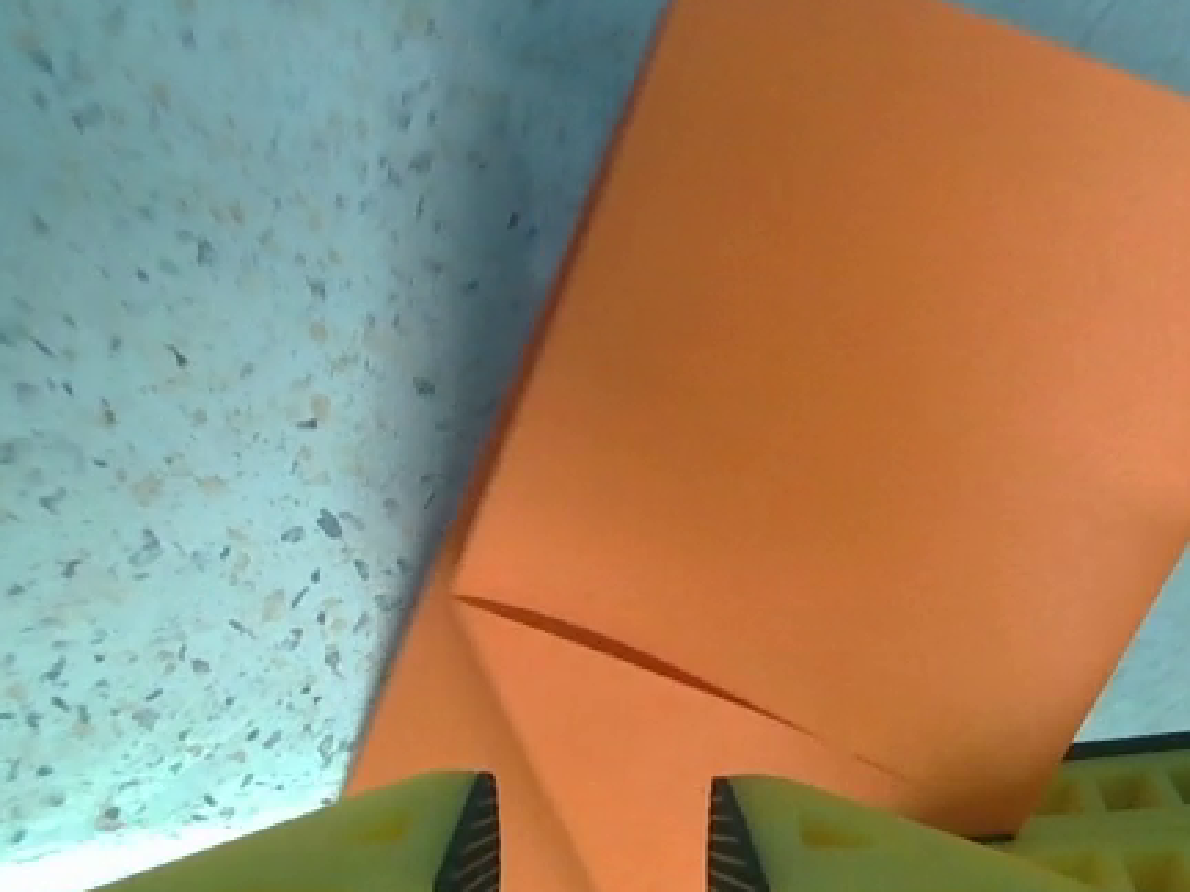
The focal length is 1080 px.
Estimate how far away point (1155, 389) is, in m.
0.14
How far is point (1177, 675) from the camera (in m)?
0.33
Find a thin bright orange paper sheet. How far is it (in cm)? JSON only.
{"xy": [935, 309], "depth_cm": 13.8}
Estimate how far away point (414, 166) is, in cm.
16.8
